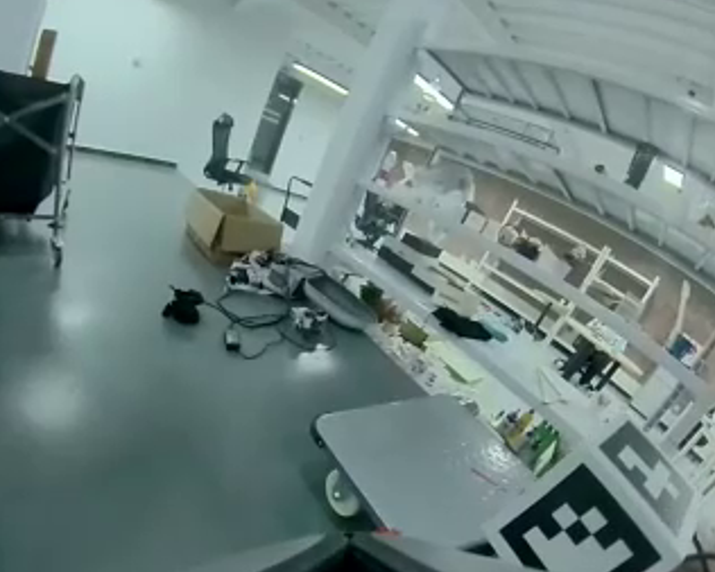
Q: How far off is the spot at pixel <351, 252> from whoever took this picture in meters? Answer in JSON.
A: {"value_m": 2.143}
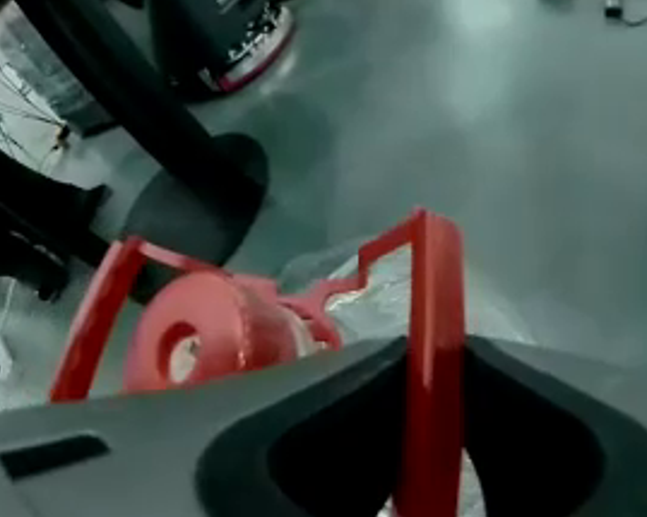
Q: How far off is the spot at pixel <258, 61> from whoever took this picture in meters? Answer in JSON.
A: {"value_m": 1.289}
